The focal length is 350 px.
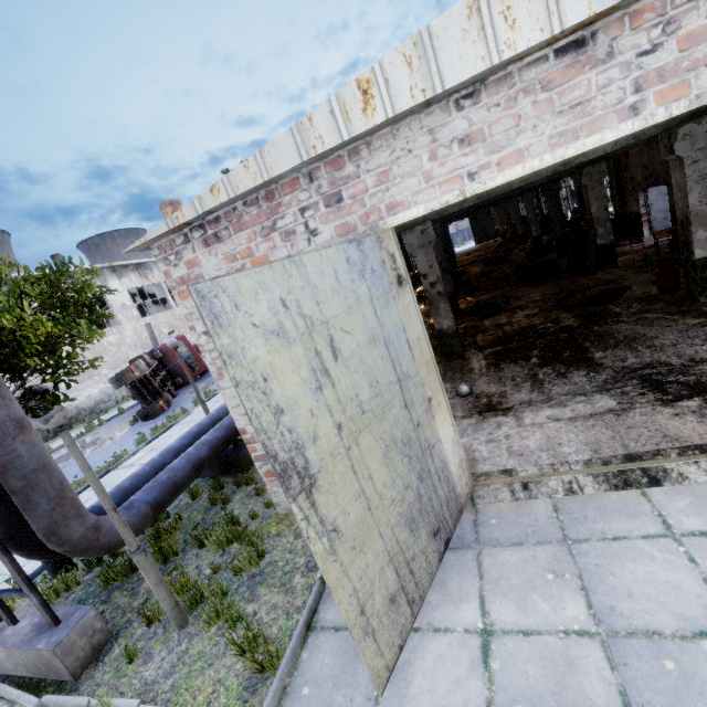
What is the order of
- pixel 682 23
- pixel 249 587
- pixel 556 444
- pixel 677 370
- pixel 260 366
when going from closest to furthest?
pixel 260 366 < pixel 682 23 < pixel 249 587 < pixel 556 444 < pixel 677 370

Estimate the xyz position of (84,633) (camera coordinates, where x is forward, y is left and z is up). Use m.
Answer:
(4.78, 3.64, -3.78)

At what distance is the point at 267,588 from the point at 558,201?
21.1 metres

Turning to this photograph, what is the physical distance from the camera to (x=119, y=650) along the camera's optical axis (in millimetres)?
4824

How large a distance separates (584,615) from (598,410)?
356cm

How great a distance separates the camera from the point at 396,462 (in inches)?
148

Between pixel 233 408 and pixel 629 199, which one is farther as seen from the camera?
pixel 629 199

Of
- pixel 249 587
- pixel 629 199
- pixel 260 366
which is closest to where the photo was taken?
pixel 260 366

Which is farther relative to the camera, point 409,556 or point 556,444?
point 556,444

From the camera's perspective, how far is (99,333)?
648 cm

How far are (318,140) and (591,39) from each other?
9.13 feet

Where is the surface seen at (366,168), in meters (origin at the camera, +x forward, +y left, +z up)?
(4.20, -0.15, 2.20)

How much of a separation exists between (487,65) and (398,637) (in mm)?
5600

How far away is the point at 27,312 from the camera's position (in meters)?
6.60

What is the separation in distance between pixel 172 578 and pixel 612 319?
11.0 metres

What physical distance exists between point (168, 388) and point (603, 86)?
2206 cm

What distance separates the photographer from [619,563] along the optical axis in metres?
3.63

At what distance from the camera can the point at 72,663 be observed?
4582 millimetres

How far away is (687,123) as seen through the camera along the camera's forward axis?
7.36 metres

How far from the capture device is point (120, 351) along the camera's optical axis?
27.1 metres

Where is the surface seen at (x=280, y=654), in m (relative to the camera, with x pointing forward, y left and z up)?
(3.85, 0.80, -3.28)

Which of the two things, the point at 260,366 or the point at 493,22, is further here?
the point at 493,22

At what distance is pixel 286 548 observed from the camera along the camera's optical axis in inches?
219
